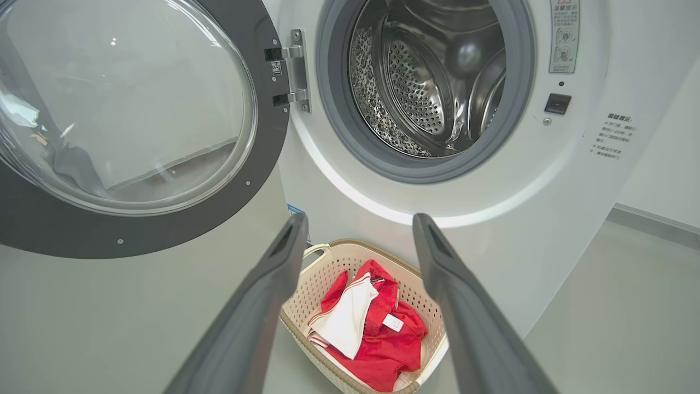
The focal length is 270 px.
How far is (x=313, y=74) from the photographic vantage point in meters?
0.47

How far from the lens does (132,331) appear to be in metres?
0.57

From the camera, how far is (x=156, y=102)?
12.71 inches

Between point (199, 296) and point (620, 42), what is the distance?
827 mm

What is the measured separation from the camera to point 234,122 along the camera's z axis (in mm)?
409

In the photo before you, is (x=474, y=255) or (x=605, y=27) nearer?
(x=605, y=27)

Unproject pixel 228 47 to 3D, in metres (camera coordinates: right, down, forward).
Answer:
(-0.170, -0.239, 0.370)

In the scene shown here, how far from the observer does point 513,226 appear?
0.38 metres

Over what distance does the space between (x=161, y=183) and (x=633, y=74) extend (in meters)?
0.54

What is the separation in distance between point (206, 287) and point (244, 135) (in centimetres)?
43.7

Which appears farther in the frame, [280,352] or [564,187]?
[280,352]

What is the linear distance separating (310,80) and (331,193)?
8.43 inches

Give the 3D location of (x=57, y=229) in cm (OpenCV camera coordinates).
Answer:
(-35.1, 1.5, 30.6)

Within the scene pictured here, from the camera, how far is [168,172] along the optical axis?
0.35 metres

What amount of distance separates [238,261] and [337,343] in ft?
1.33

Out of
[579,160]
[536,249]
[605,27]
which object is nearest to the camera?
[605,27]

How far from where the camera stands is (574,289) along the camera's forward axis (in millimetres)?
645

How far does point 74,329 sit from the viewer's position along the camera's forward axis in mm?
569

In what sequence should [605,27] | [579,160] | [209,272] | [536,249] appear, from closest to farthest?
[605,27], [579,160], [536,249], [209,272]

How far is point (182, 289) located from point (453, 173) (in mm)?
674

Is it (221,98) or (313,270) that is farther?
(313,270)

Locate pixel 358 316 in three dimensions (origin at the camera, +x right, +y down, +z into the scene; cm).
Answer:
(1.6, 17.4, 47.2)

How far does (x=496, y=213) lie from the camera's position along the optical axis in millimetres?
387
